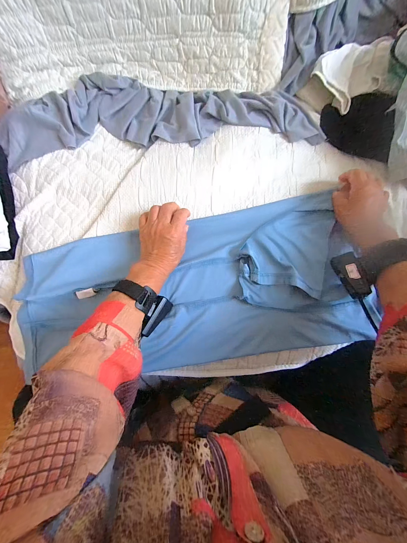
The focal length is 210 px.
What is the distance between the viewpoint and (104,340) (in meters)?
0.251

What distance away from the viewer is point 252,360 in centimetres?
37.7

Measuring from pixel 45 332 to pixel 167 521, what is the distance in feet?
1.103

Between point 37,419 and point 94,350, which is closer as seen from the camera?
point 37,419

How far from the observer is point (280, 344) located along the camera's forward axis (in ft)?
1.207

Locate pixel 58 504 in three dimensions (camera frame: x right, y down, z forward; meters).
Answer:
(-0.097, 0.156, 0.143)

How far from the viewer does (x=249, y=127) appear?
43.0 cm

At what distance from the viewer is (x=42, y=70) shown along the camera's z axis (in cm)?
46.2

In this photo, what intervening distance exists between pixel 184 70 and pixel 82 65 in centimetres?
22.6

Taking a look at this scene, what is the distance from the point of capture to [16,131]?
431 mm

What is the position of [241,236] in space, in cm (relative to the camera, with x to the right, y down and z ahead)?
(7.0, -6.5, 40.1)

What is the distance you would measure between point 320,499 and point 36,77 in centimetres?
81.8

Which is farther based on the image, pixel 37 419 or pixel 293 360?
pixel 293 360

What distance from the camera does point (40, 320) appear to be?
37.4cm

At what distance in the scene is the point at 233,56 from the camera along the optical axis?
0.445 m

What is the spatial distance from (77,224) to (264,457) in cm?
46.9

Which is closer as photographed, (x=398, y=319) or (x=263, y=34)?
(x=398, y=319)

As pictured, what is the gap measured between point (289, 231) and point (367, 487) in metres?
0.338

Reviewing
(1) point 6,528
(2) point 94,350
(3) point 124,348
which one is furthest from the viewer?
(3) point 124,348

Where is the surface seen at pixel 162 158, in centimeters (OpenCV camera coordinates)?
(-8.0, -22.3, 42.1)

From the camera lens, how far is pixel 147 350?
36.5 centimetres

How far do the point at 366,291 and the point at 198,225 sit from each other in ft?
0.960

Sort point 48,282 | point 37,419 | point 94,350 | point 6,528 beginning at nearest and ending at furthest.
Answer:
point 6,528
point 37,419
point 94,350
point 48,282
